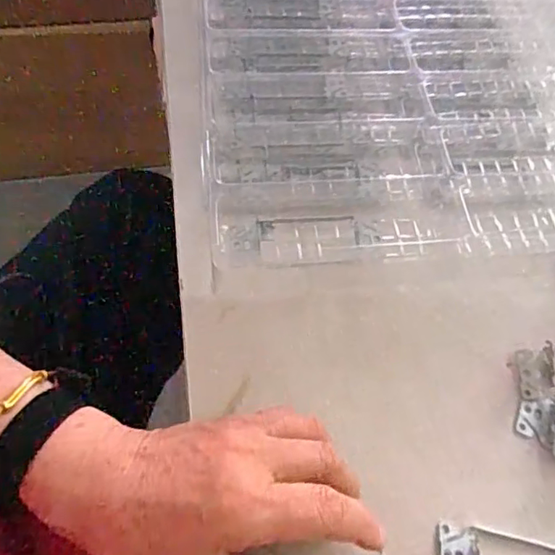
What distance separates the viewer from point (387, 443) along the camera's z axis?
360 mm

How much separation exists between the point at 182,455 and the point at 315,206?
0.188m

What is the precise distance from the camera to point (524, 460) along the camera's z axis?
1.171ft

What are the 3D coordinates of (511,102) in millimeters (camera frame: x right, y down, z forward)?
(201, -150, 447)

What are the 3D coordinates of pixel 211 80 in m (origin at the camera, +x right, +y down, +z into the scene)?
(-0.053, -0.157, 0.416)

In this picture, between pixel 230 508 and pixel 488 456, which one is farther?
pixel 488 456

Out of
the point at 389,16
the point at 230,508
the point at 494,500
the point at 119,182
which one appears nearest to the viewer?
the point at 230,508

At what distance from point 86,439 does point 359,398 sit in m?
0.168

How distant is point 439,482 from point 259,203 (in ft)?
0.702

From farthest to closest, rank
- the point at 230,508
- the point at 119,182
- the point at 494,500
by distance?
the point at 119,182
the point at 494,500
the point at 230,508

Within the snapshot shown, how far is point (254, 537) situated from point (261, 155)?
252 mm

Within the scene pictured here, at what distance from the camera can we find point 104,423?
1.027ft

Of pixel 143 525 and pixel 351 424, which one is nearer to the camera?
pixel 143 525

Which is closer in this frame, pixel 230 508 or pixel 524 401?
pixel 230 508

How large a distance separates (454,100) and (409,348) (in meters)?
0.216

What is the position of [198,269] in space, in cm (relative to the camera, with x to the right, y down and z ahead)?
(-5.6, -0.7, 39.4)

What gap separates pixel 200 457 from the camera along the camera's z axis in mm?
290

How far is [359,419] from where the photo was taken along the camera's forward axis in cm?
36.5

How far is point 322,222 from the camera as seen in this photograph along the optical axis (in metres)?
0.388

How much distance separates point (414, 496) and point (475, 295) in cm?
14.7

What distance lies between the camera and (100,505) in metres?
0.279

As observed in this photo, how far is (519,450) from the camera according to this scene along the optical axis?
360 mm

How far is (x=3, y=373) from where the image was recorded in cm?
31.3
